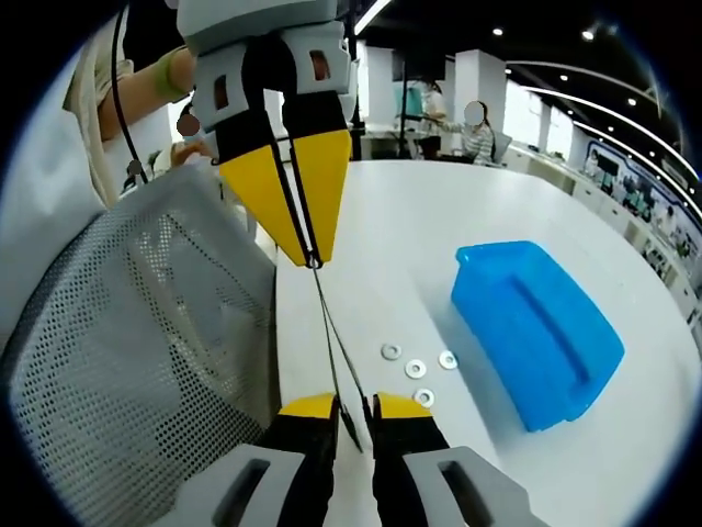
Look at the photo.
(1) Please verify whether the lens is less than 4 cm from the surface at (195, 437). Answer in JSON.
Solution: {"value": false}
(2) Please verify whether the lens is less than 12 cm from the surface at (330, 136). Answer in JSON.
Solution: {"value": true}
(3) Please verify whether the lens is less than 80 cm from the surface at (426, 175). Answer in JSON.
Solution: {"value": true}
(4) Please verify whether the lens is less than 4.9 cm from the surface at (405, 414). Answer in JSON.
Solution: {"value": false}
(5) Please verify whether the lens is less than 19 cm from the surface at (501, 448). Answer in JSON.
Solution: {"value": true}
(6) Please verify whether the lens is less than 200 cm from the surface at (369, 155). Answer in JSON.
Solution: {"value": false}
